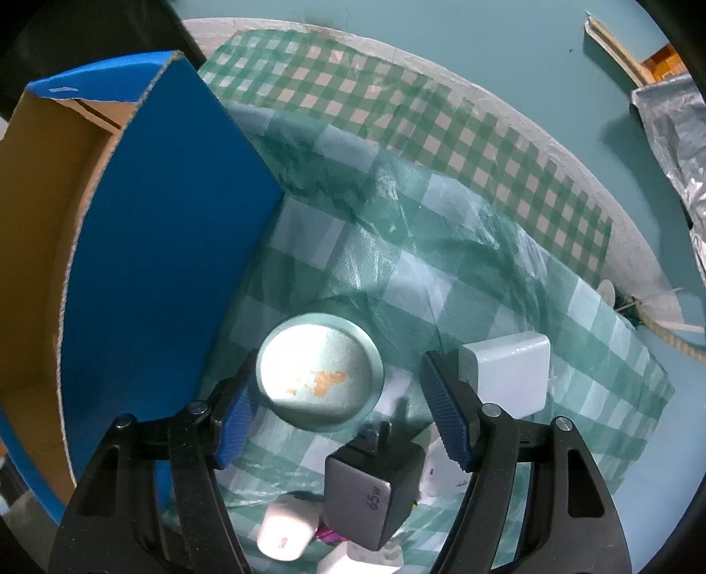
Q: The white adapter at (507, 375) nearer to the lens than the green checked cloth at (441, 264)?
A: Yes
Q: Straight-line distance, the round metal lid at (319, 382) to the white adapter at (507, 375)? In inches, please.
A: I'd say 3.9 inches.
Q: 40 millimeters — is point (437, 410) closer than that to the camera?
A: No
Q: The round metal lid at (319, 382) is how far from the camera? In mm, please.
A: About 83 millimeters.
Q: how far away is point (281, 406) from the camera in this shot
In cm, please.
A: The depth is 8.4 centimeters.
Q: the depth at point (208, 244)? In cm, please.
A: About 9.4 centimeters.
